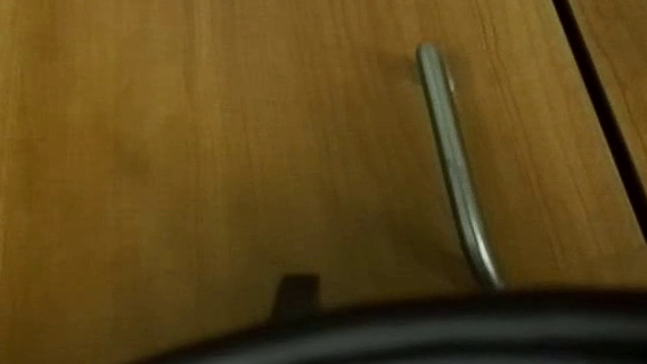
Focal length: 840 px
**Give me the range from the camera to the spot at pixel <260, 263>. Tell me briefly.**
I'd estimate 0.331 m.

**what is distance between the spot at pixel <496, 137> and the spot at pixel <583, 216>
Tell me briefly.**
0.050 m or so.

**I'd like to know the distance between the spot at pixel <560, 142> and the spot at pixel <195, 310>. Tell me briefly.**
About 0.155 m.

**From where this photo was taken, how far away is the spot at pixel <195, 310>? Tell me briefly.**
0.332 m or so.

**whether the spot at pixel <88, 255> is farther from the viewer than the spot at pixel <560, 142>
Return a boolean.**
True

**Give me the range from the camera to the spot at pixel <408, 226>. Tell me briefly.**
The depth is 0.312 m.

**Check whether the distance from the camera to the spot at pixel <496, 137> exceeds 0.5 m. Return a boolean.**
False

